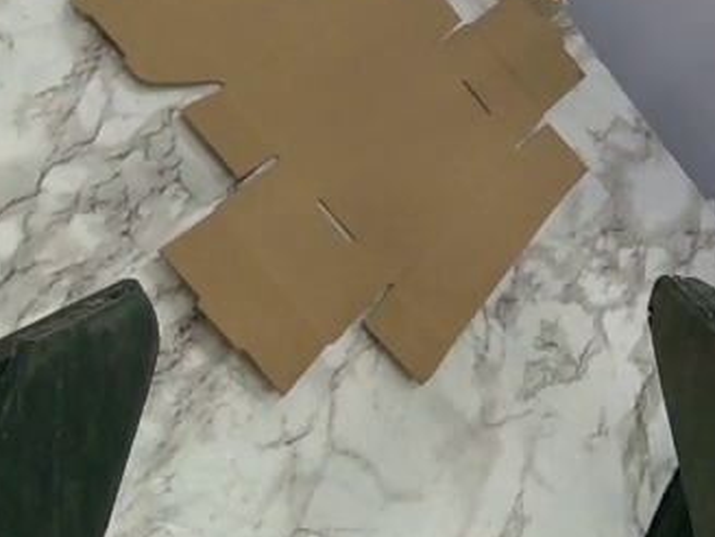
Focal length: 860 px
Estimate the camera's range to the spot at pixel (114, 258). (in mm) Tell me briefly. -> Looks like 390 millimetres.
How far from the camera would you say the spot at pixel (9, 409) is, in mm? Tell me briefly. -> Estimated at 105 millimetres.
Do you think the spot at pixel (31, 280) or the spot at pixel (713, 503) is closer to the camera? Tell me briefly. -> Should be the spot at pixel (713, 503).
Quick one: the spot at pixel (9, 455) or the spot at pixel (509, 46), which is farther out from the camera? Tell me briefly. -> The spot at pixel (509, 46), I'd say.
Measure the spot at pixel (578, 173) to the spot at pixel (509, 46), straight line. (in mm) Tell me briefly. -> About 109 millimetres, straight-line.
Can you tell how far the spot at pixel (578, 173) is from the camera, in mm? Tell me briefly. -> Maybe 614 millimetres.
